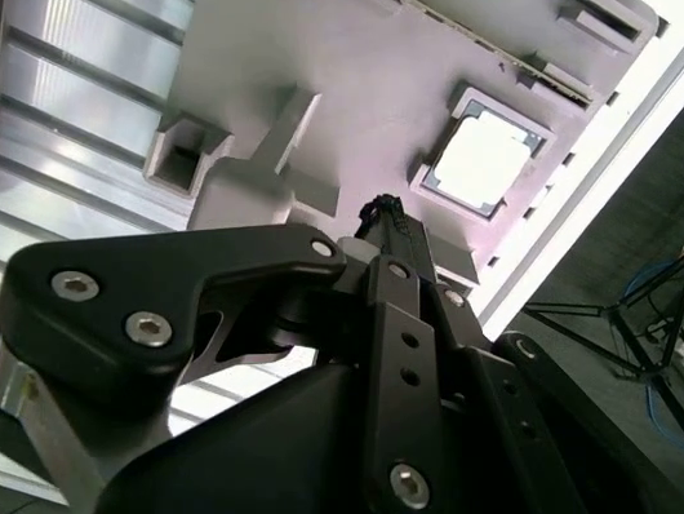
Input: is the spot at [352, 44] behind the spot at [614, 220] depth-wise
Output: No.
Input: If I'm looking through this camera, how far away is the spot at [538, 360] (millimetres)? Roughly is fine.
Output: 118
Input: Is it more than 400 millimeters from the camera to the spot at [649, 10]?
Output: No.
Input: How far away does the spot at [611, 336] sit from the point where this was shot (millimetres)? Roughly is fine.
Output: 1276
Input: What's the depth to the spot at [639, 373] (millimetres)? Roughly is fine.
Output: 983
Input: Depth of the spot at [583, 209] from the viewer (millimetres)? Roughly is fine.
Output: 315
